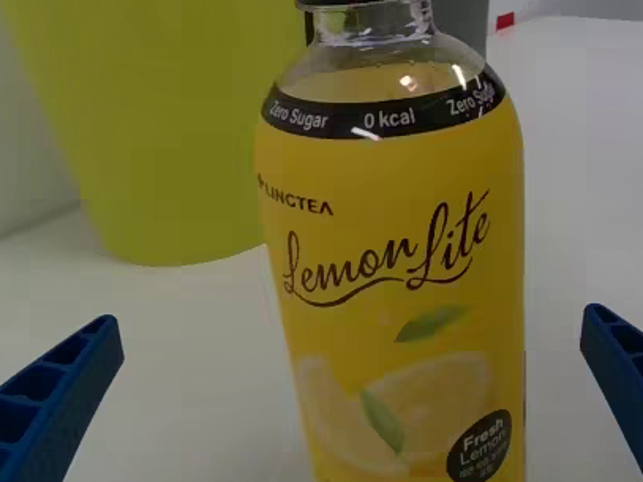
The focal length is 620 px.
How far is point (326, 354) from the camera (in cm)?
14.0
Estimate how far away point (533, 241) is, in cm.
37.4
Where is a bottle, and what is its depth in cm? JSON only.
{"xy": [391, 277], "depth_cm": 12.6}
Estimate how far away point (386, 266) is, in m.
0.125
